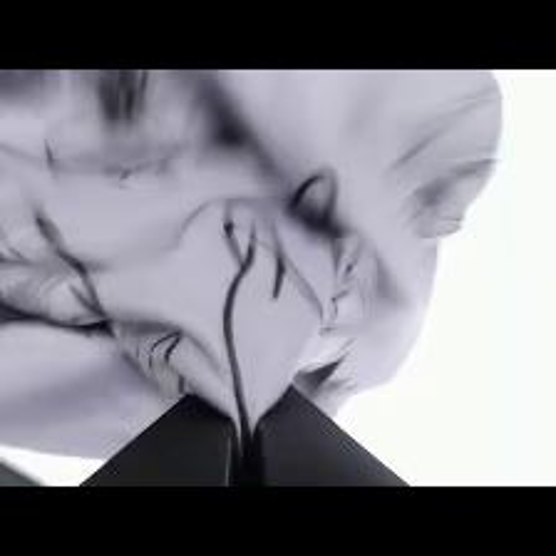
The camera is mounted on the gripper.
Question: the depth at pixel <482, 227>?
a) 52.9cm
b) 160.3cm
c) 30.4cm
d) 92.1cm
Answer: c) 30.4cm

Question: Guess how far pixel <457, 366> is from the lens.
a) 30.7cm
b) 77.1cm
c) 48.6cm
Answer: a) 30.7cm

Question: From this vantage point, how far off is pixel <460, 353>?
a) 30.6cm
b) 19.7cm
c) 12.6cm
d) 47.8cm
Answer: a) 30.6cm

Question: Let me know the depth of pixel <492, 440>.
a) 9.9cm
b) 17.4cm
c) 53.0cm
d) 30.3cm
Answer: d) 30.3cm

